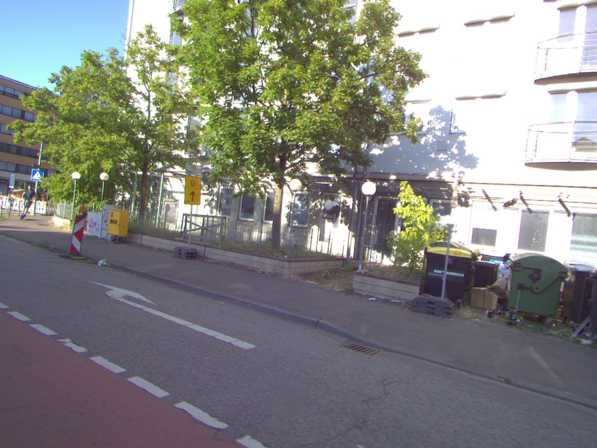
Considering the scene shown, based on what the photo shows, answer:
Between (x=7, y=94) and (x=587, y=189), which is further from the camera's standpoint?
(x=7, y=94)

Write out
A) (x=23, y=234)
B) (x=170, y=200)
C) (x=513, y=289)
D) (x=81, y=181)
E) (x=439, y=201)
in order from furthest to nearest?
(x=170, y=200)
(x=81, y=181)
(x=23, y=234)
(x=439, y=201)
(x=513, y=289)

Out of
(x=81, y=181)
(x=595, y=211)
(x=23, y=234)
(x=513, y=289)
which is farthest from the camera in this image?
(x=81, y=181)

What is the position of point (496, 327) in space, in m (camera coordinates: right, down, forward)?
(3.91, 1.97, 7.02)

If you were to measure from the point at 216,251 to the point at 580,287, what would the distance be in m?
9.78

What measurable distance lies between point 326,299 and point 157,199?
17.5 m

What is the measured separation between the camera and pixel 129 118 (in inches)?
630

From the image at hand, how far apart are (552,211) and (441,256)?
651cm

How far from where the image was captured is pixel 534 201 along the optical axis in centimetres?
1225

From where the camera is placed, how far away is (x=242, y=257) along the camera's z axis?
1151 centimetres

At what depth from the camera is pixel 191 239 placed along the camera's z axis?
1534 centimetres

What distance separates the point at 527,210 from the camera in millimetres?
12406

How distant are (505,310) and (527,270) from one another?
1395mm

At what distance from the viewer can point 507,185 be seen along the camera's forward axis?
1270 cm

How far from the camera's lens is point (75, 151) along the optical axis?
65.0 feet

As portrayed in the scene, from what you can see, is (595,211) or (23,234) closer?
(595,211)

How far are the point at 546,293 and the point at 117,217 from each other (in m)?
14.2

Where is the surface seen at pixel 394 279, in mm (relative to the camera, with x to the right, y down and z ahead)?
(2534, 1396, 9554)

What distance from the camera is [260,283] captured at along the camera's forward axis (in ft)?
31.0

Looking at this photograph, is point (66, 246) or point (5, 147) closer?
point (66, 246)

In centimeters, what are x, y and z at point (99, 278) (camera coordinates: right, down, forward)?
(-446, 118, 850)

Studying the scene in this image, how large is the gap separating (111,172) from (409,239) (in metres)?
16.2

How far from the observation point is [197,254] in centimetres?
1243
